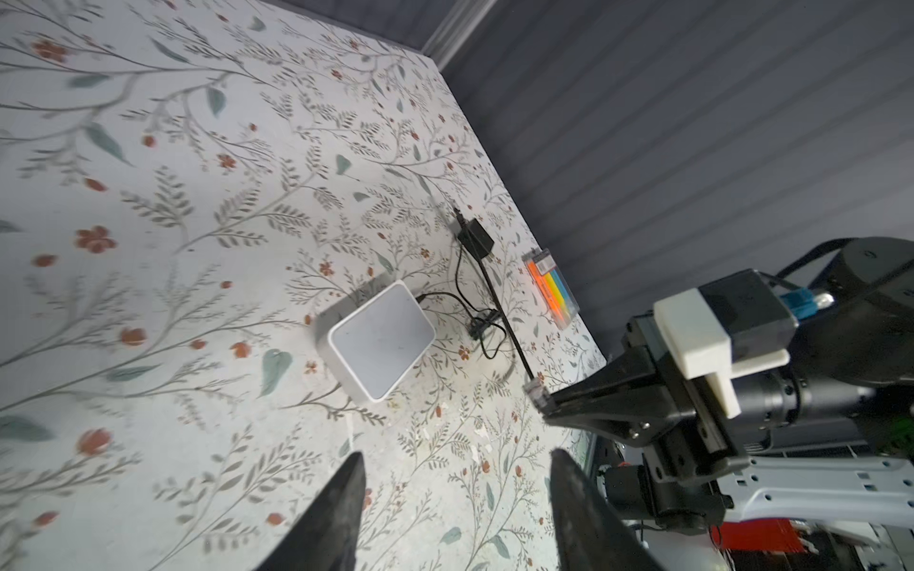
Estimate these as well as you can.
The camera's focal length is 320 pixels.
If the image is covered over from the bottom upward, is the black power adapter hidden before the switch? No.
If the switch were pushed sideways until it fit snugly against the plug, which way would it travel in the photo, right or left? Right.
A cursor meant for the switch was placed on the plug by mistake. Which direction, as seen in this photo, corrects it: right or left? Left.
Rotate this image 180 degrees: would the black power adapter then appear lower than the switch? Yes.
